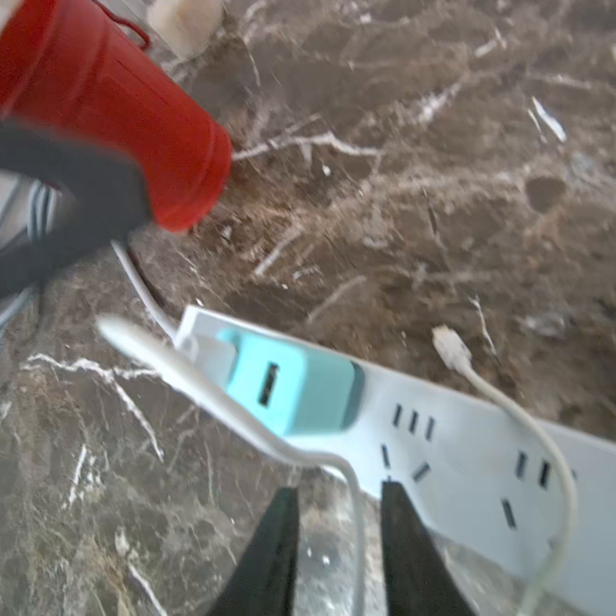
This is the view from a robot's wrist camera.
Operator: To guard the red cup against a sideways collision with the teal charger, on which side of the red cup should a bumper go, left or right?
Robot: right
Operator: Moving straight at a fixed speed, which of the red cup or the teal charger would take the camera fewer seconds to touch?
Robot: the teal charger
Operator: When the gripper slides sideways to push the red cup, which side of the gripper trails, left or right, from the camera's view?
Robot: right
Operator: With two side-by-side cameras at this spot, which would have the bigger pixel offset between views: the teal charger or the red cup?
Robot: the teal charger
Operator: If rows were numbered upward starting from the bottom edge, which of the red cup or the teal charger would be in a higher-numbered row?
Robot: the red cup
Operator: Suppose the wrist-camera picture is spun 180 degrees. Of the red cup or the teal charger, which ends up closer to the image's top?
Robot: the teal charger
